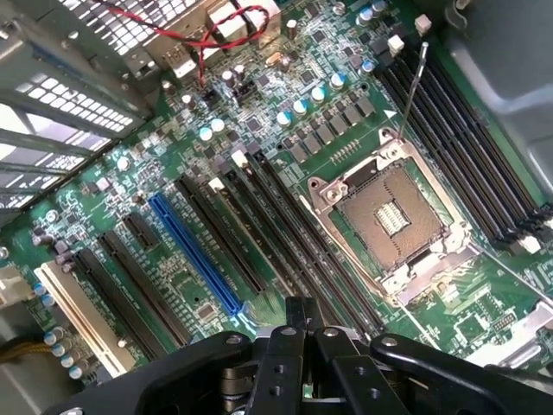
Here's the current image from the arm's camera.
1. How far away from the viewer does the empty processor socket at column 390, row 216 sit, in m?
0.221m.
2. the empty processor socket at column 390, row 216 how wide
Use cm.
4.9cm.
